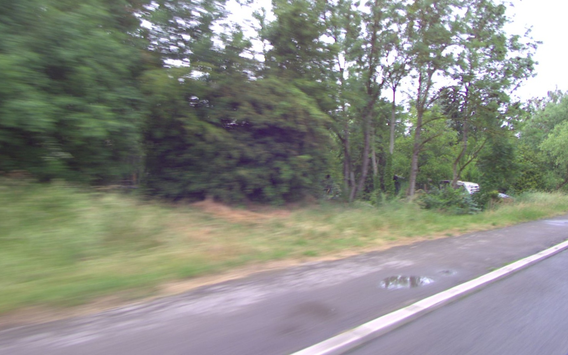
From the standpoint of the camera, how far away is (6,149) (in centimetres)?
741

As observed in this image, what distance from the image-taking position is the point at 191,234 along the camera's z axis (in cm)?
693

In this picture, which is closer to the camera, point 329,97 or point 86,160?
point 86,160

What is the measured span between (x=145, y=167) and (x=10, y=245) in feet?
18.1

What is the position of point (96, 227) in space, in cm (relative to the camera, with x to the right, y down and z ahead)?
(-276, 71, 548)

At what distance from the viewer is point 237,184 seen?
10065 millimetres

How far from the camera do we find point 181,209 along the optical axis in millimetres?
9062

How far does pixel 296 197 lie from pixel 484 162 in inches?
558

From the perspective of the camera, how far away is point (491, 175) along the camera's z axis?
22.3 meters

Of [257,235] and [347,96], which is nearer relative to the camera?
[257,235]

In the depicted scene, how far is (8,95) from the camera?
6.42 metres

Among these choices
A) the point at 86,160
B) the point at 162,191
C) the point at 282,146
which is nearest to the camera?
the point at 86,160

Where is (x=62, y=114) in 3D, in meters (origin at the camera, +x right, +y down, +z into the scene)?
(-4.57, -1.25, 7.64)

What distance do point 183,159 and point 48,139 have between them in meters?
3.48

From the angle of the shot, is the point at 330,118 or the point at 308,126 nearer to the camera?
the point at 308,126

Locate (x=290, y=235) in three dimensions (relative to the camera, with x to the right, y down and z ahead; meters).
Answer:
(0.12, 1.12, 7.73)

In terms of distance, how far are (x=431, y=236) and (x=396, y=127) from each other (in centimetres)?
2036

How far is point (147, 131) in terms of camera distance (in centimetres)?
1024

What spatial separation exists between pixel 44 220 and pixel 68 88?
3210mm

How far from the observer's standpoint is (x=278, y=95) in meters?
10.1

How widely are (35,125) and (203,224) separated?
139 inches

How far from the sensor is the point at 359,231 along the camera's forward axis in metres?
8.56

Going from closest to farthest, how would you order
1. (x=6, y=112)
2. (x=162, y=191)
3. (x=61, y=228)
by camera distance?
(x=61, y=228) < (x=6, y=112) < (x=162, y=191)
